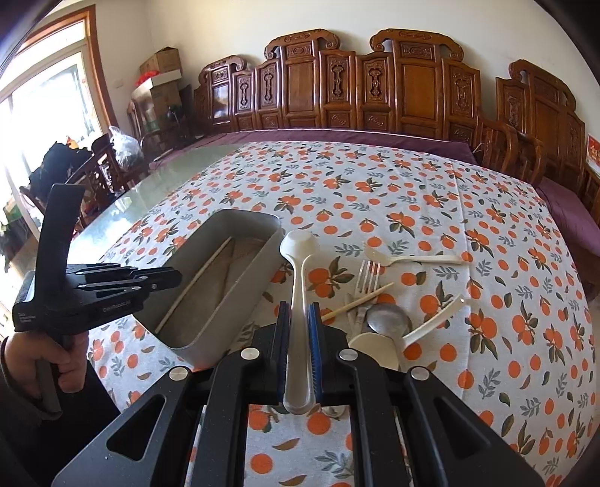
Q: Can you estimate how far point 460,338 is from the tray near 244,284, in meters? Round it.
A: 0.24
